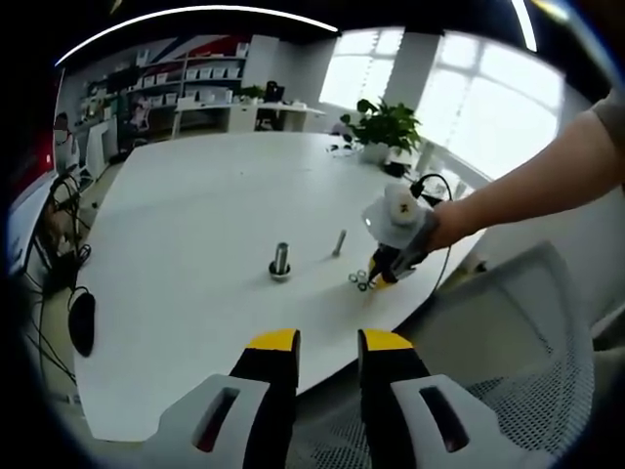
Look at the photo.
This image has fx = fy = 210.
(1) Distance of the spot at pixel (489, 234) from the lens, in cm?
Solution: Around 174.7 cm
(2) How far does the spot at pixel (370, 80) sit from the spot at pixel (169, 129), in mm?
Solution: Around 4296 mm
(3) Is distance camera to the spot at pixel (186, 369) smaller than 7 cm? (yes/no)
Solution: No
